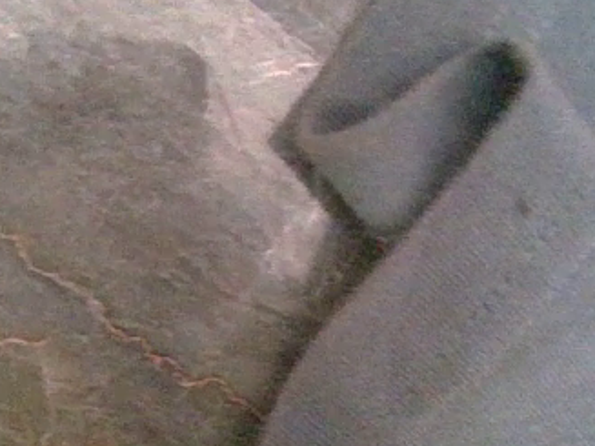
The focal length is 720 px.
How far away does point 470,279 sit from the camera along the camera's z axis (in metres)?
0.100

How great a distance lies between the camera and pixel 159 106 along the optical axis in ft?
0.287

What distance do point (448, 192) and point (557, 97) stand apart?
0.020 meters

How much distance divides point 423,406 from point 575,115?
0.046 metres

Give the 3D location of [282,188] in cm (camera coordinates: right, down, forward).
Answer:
(-0.2, -0.4, 9.3)

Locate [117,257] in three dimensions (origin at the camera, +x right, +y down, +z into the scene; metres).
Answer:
(-0.023, 0.004, 0.088)

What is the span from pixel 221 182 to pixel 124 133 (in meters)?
0.013

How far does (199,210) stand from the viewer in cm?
9.0

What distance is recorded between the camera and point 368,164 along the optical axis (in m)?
0.095

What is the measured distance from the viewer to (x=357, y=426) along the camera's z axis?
0.324 feet

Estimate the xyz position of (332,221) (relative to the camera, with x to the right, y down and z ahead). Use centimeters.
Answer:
(0.4, 0.0, 9.5)

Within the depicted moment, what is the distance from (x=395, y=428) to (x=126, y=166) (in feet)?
0.169

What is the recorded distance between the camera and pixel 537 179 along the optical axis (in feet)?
0.333

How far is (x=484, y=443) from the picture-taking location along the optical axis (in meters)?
0.105

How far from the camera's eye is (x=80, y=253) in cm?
8.7

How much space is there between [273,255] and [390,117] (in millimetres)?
24

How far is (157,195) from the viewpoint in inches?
3.49

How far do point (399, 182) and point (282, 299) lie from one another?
2.2cm
